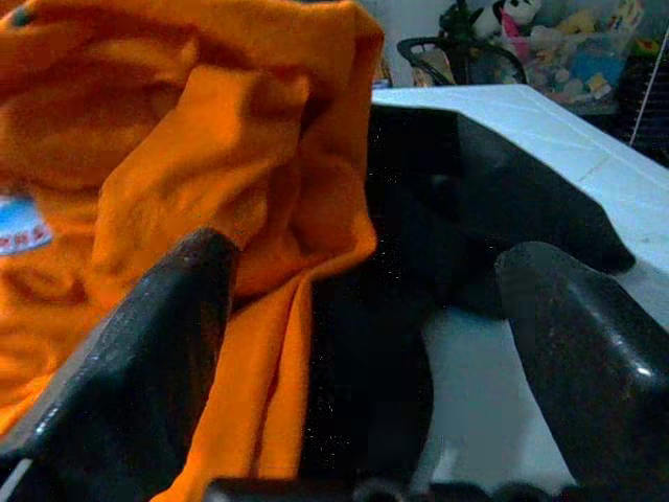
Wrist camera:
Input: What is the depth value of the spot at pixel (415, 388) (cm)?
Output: 15.3 cm
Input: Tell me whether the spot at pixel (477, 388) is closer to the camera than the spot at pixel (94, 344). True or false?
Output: false
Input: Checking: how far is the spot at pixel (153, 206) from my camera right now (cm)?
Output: 12.0 cm
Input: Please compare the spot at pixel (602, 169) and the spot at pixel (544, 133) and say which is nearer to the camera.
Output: the spot at pixel (602, 169)
